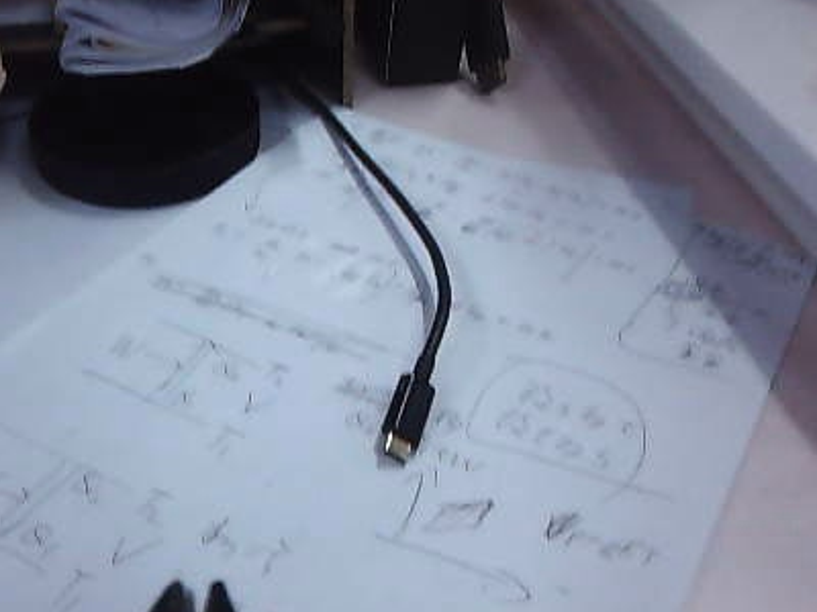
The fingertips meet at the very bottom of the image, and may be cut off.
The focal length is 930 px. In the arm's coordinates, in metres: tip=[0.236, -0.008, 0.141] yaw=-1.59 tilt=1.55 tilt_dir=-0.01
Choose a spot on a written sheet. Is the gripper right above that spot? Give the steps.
Written sheet: at (299, 447)
Spot straight below the gripper: below the picture
Offset right in the picture: about 0.004 m
Offset up in the picture: about 0.136 m
Picture right, in the arm's axes = (cos(yaw), sin(yaw)) = (cos(-1.59), sin(-1.59)) = (-0.019, -1.000)
Picture up, in the arm's axes = (-sin(yaw), cos(yaw)) = (1.000, -0.019)
Move = offset right * picture right + offset up * picture up = 0.004 * (-0.019, -1.000) + 0.136 * (1.000, -0.019) = (0.136, -0.007) m
Target = tip + move = (0.236, -0.008) + (0.136, -0.007) = (0.372, -0.015) m
Length of the move = sqrt(0.136^2 + (-0.007)^2) = 0.136 m
Lined up (within 0.02 m)? 0.136 >= 0.02, so no
